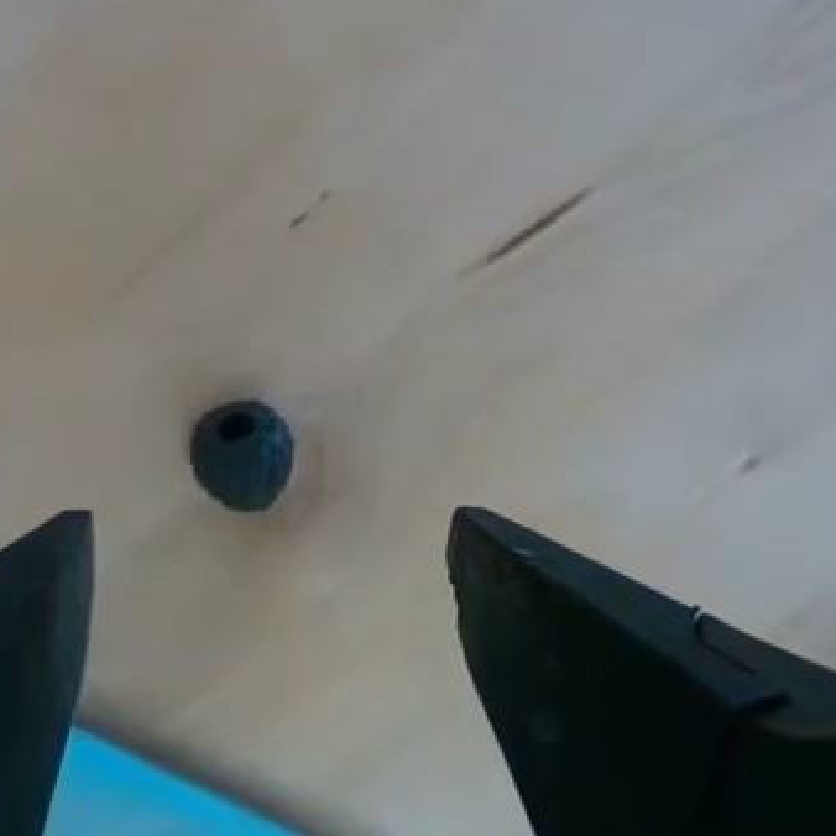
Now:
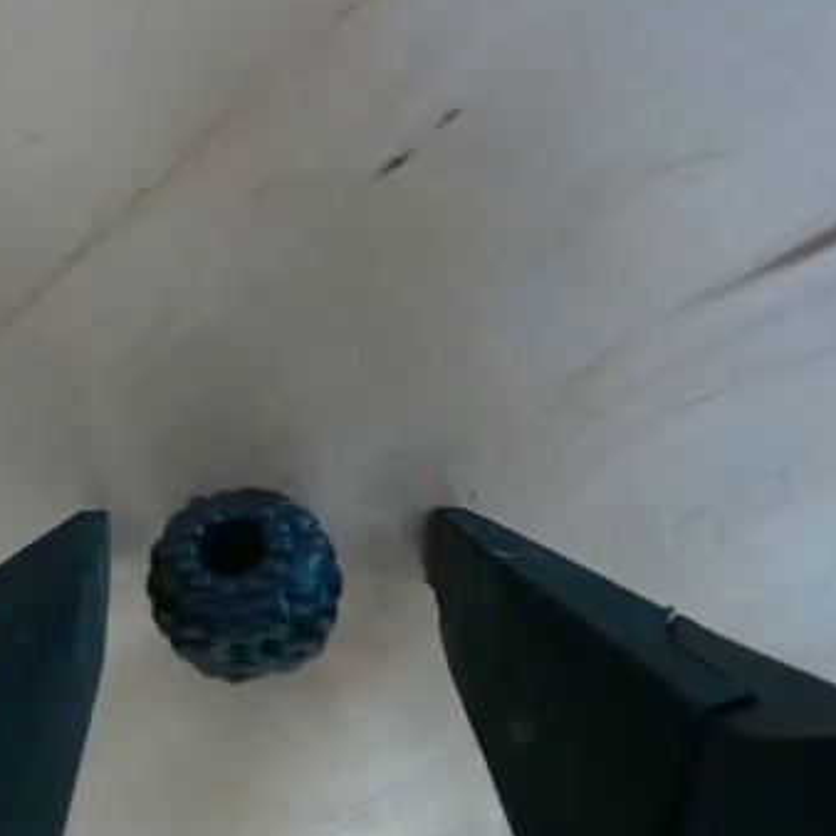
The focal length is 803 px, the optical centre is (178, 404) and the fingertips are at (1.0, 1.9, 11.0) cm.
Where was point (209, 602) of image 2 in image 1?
[224, 457]
